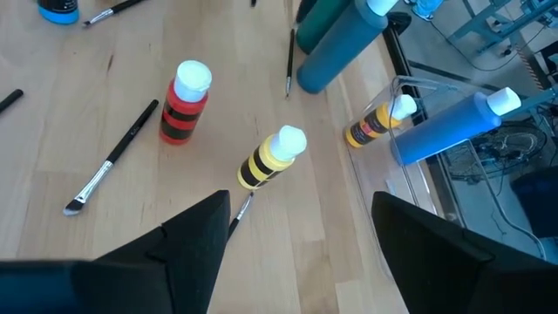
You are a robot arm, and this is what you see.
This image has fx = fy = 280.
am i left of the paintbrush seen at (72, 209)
No.

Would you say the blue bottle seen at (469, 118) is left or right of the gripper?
For the blue bottle seen at (469, 118), it's right.

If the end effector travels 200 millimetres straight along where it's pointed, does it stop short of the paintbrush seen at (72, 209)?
No.

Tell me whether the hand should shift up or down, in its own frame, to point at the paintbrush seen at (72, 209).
In the tool frame, the vertical direction toward the paintbrush seen at (72, 209) is down.

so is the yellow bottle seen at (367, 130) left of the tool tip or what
No.

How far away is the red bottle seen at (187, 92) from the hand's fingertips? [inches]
6.2 inches.

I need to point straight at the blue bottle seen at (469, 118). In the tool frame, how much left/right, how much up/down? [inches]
The in-plane displacement from the gripper axis to the blue bottle seen at (469, 118) amounts to 9.0 inches right and 1.0 inches down.

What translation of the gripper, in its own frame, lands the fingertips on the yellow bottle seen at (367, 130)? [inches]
In the end effector's own frame, reaching the yellow bottle seen at (367, 130) takes a move of 4.3 inches right, 1.9 inches down and 10.7 inches forward.

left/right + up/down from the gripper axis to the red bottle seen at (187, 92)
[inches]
The sideways and vertical offset from the gripper's axis to the red bottle seen at (187, 92) is 3.3 inches left and 0.9 inches up.

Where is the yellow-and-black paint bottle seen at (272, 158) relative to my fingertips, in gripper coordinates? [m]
Measured from the fingertips in the tool frame, the yellow-and-black paint bottle seen at (272, 158) lies 0.016 metres left, 0.037 metres down and 0.141 metres forward.

